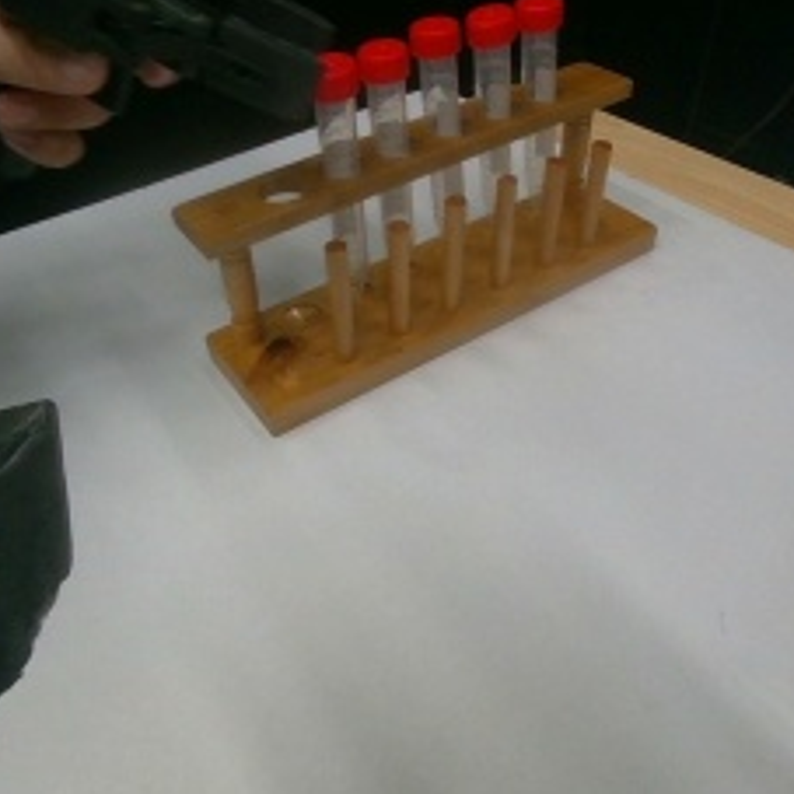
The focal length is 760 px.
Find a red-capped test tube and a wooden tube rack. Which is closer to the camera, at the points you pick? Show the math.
Red-capped test tube: at (337, 89), depth ~ 30.0 cm
Wooden tube rack: at (306, 351), depth ~ 35.2 cm
Depths: 30.0 < 35.2
Answer: red-capped test tube
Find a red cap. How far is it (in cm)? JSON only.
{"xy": [435, 36], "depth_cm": 31.9}
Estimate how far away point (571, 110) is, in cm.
37.1
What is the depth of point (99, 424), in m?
0.346
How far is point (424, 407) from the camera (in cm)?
34.2
